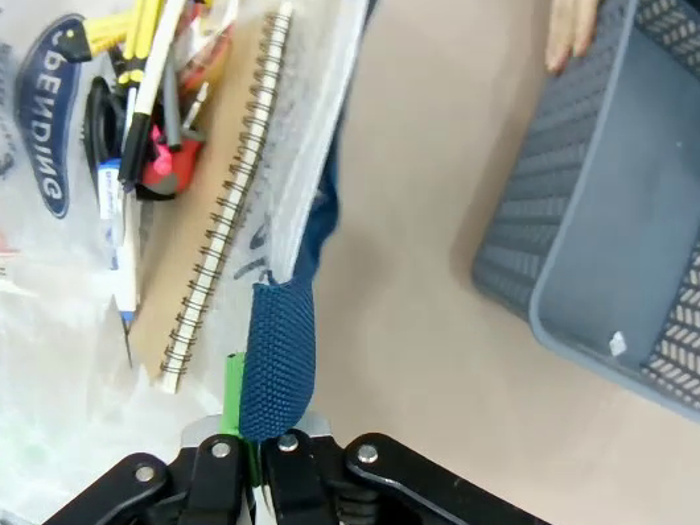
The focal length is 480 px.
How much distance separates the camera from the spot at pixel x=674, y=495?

Seen from the camera, the spot at pixel x=674, y=495 lies at a depth of 37.8 centimetres.

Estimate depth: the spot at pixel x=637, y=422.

The estimated depth of the spot at pixel x=637, y=422 from the camera is 37.1 centimetres.

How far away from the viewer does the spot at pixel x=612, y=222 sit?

The spot at pixel x=612, y=222 lies at roughly 35.6 centimetres from the camera.

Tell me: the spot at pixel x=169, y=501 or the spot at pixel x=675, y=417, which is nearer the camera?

Of the spot at pixel x=169, y=501 and the spot at pixel x=675, y=417, the shallower in depth is the spot at pixel x=169, y=501.

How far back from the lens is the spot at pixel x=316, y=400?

The depth at the spot at pixel x=316, y=400 is 37.4 centimetres.

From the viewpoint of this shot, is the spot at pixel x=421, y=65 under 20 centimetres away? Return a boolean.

false

